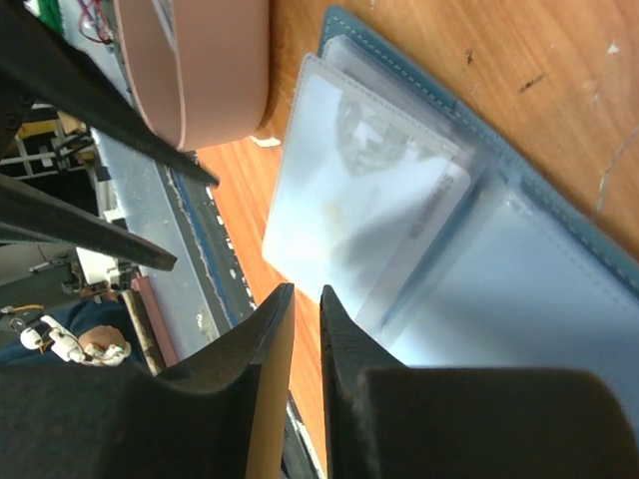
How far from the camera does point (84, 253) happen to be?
99.4 centimetres

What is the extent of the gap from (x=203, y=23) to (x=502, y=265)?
13.6 centimetres

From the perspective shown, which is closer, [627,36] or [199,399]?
[199,399]

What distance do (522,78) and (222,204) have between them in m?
0.24

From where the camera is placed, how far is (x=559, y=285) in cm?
9.3

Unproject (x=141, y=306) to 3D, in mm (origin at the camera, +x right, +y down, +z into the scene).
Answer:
(-287, 108, 691)

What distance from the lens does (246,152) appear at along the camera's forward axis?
0.801 feet

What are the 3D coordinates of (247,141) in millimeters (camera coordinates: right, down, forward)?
(-40, -55, 238)

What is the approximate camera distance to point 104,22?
42.9 cm

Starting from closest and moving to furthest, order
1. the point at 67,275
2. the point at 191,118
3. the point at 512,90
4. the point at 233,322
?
the point at 512,90 < the point at 191,118 < the point at 233,322 < the point at 67,275

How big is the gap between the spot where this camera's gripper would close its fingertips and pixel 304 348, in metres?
0.11

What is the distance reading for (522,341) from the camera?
10.5cm

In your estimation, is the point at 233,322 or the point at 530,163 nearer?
the point at 530,163

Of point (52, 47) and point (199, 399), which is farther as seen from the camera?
point (52, 47)

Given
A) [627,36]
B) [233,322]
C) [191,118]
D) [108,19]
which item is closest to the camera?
[627,36]

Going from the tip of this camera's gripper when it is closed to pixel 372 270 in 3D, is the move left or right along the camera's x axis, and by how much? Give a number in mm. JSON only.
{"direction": "right", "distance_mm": 23}

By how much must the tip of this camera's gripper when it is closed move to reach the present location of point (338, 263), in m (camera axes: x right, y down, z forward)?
(0.012, -0.010, 0.010)

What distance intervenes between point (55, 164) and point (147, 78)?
567.3cm

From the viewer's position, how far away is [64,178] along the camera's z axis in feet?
16.63

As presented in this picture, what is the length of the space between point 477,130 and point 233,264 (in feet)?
0.80

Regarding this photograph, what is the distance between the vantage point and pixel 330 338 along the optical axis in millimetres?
95

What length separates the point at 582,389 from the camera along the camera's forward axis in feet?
0.11

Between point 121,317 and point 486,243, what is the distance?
1122 millimetres

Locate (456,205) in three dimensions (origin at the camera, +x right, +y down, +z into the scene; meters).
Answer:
(0.035, -0.009, 0.110)

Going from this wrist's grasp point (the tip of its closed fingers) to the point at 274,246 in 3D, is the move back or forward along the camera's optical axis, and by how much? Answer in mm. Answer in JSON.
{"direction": "forward", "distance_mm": 36}

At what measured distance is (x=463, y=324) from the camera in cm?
12.1

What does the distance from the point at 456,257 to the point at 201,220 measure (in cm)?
28.5
